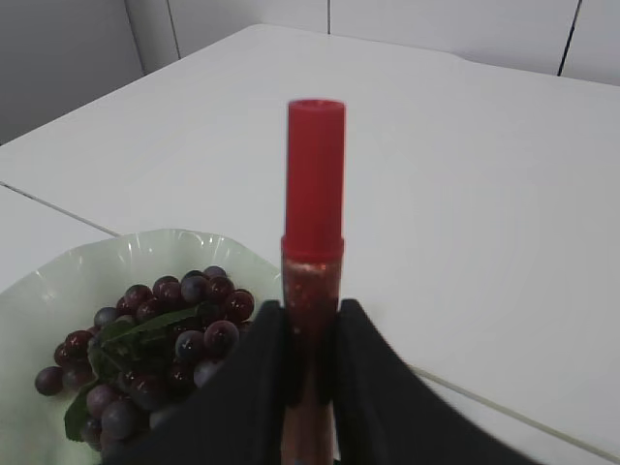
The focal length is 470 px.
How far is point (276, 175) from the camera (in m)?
0.535
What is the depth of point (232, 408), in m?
0.074
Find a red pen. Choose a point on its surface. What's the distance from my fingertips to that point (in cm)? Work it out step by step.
Where the fingertips would meet: at (307, 313), depth ≈ 12.1 cm
Red pen: at (313, 242), depth ≈ 9.9 cm
Ahead = object depth - fingertip depth = 9.9 - 12.1 = -2.2 cm
Right of the fingertips ≈ 0.1 cm
Down from the fingertips ≈ -1.9 cm
Total distance = sqrt(ahead^2 + right^2 + down^2) = sqrt((-2.2)^2 + 0.1^2 + (-1.9)^2) = 2.9 cm
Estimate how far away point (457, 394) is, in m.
0.318
